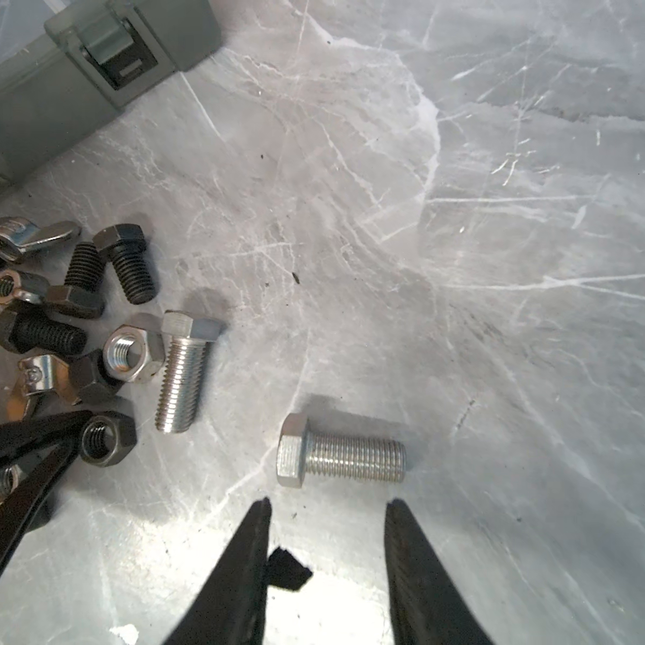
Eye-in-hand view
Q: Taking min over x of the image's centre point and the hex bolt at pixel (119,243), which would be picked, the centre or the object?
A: the object
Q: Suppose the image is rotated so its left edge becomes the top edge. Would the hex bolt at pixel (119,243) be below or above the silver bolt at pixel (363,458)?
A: above
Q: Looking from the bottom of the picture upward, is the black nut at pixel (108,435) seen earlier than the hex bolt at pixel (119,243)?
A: yes
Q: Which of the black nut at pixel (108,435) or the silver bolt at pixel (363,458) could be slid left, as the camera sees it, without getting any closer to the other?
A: the black nut
